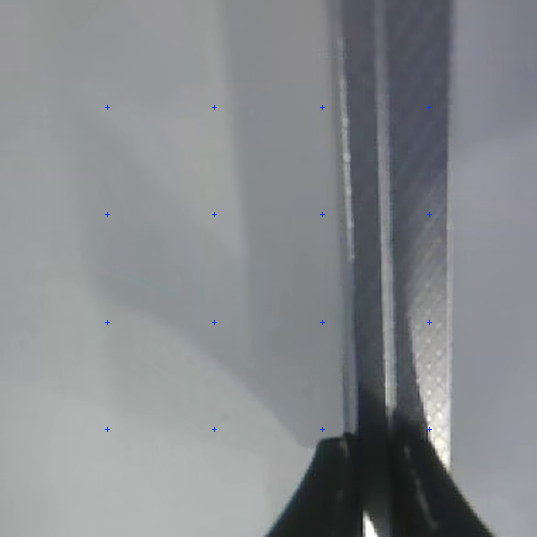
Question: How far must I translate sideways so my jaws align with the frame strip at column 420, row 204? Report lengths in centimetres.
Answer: 0.6 cm right

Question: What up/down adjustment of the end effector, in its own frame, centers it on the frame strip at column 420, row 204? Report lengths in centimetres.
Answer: 5.3 cm up

